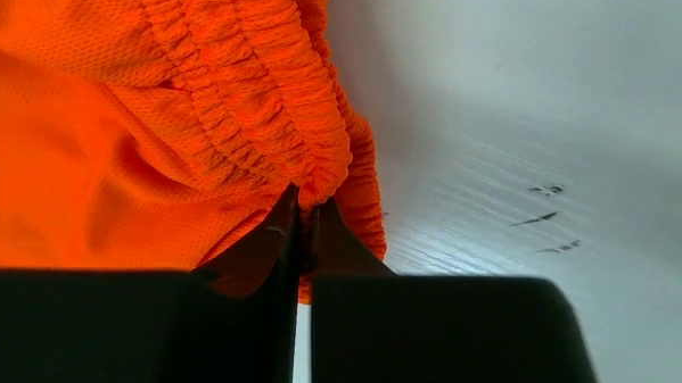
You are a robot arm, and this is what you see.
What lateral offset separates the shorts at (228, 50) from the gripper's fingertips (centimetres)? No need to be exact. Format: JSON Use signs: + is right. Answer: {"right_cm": -2}
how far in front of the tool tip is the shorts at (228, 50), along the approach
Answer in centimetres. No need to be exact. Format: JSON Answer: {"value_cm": 2}
